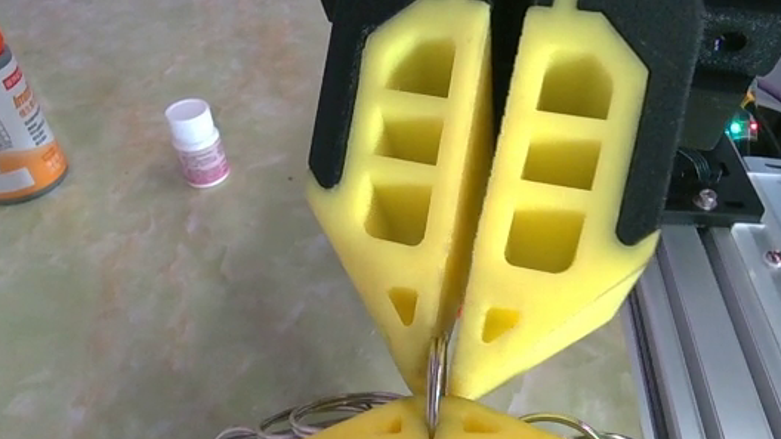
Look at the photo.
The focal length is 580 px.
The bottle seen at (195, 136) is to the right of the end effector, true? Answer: No.
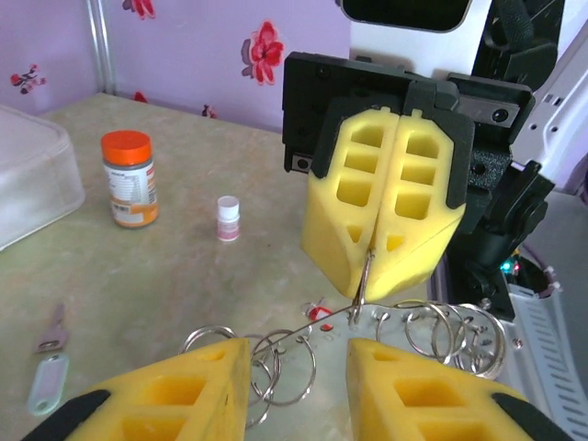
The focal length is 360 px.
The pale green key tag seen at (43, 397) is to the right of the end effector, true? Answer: No.
